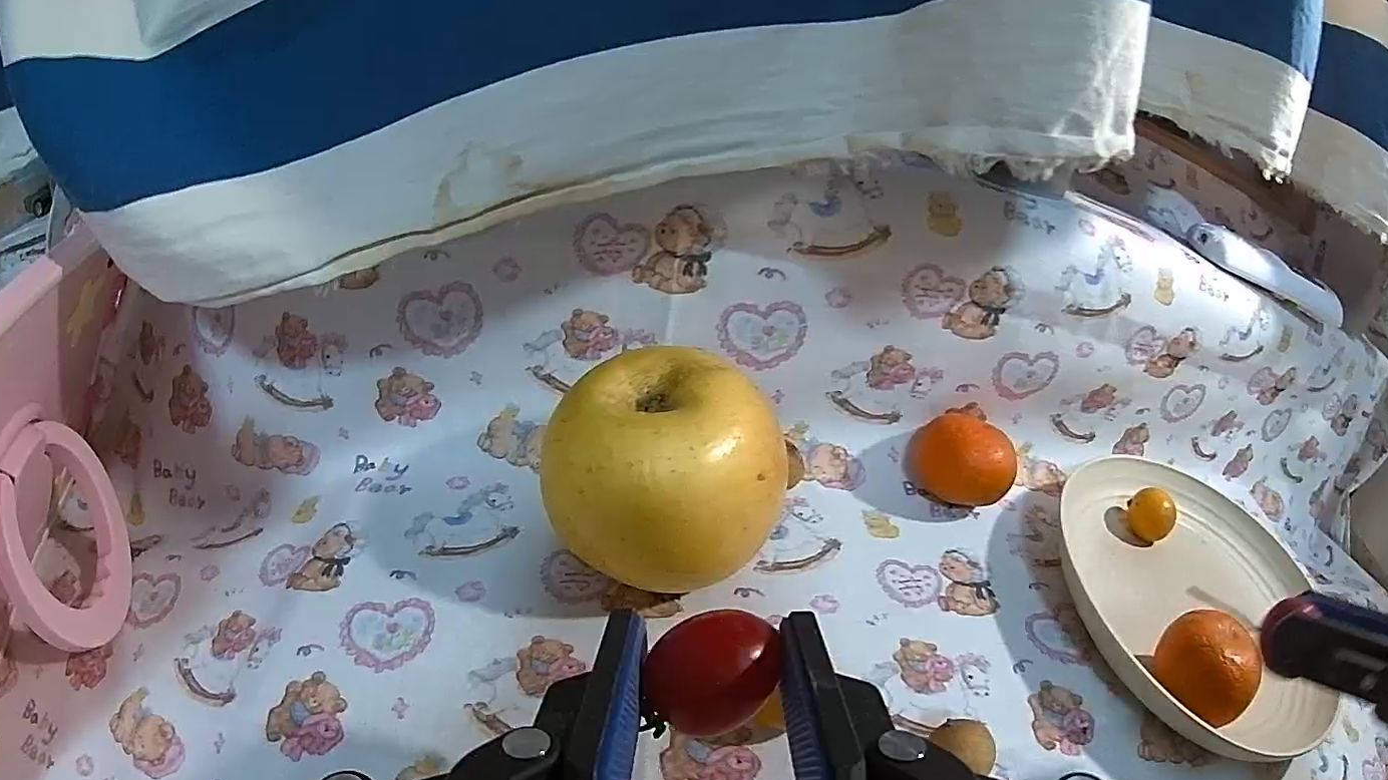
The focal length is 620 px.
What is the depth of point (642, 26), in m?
0.138
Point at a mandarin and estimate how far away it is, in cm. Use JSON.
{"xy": [956, 457], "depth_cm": 25.6}
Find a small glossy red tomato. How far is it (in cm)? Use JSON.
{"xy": [710, 670], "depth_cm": 10.7}
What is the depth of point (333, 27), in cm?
12.5
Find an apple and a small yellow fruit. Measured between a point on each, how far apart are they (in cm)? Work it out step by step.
Apple: pixel (666, 448), depth ≈ 17.9 cm
Small yellow fruit: pixel (1150, 511), depth ≈ 25.6 cm
Gap across the image ≈ 24.2 cm
Depth gap = 25.6 - 17.9 = 7.7 cm
Distance = √(gap across the image² + depth gap²) = √(24.2² + 7.7²) = 25.4 cm
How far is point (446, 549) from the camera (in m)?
0.224
